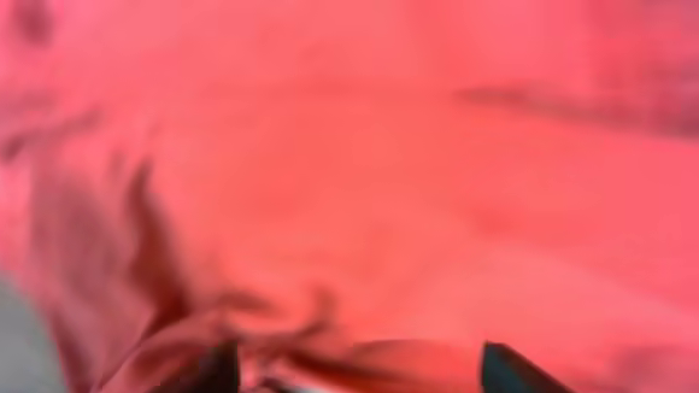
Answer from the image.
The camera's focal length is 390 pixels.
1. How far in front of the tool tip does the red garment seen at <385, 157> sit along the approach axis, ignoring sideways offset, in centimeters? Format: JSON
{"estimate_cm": 8.5}
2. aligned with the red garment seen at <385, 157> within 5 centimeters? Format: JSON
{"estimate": true}
